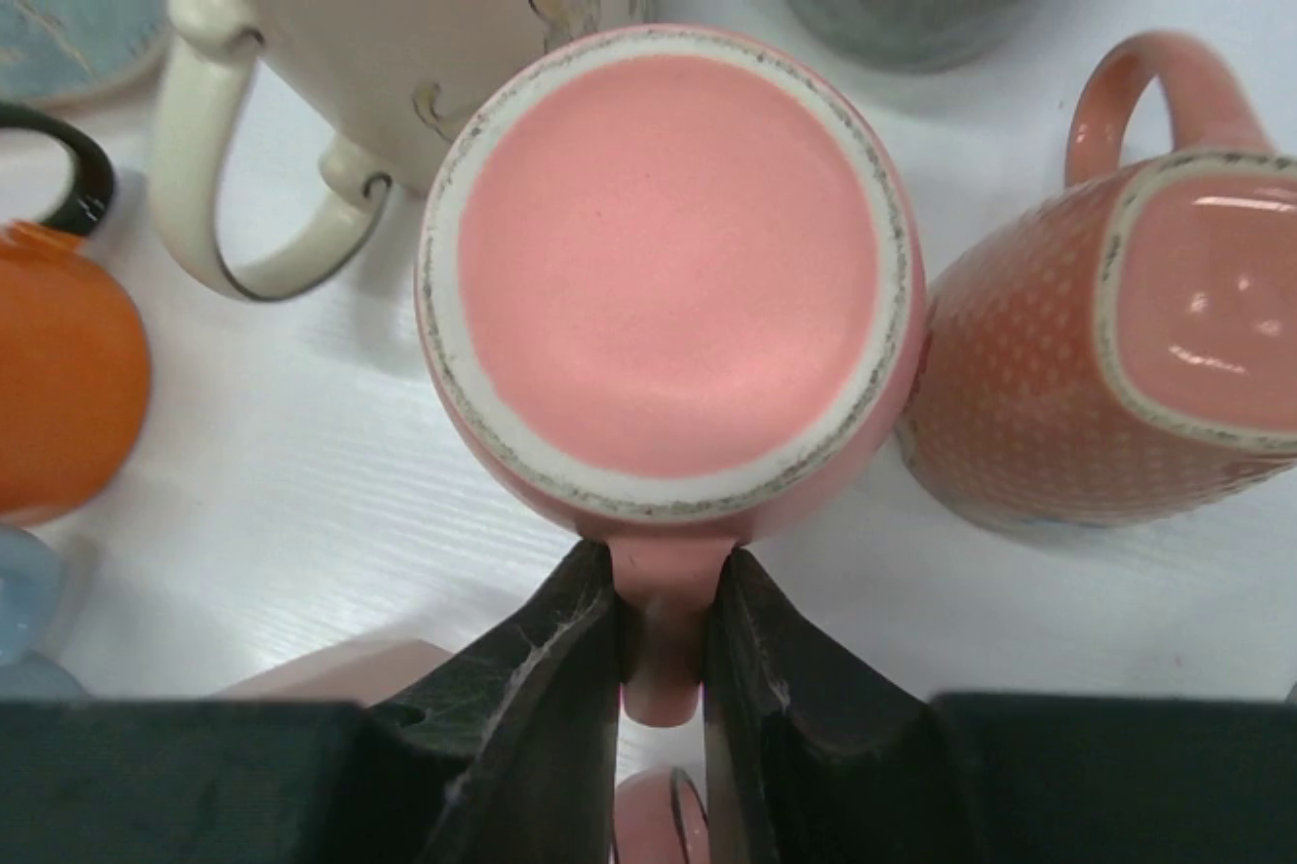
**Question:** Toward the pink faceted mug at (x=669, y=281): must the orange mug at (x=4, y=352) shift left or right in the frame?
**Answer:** right

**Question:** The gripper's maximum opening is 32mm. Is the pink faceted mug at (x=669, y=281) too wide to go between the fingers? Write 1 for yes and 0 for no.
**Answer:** 1

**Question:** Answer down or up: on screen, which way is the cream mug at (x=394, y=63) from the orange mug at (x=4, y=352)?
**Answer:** up

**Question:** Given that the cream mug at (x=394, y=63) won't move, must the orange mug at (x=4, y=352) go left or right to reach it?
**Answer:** right

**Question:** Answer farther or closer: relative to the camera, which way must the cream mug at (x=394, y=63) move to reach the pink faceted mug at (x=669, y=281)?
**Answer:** closer

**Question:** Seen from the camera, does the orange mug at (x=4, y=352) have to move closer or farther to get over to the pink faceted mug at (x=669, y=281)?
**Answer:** closer

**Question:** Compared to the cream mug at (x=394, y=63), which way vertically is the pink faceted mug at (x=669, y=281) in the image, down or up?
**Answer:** down

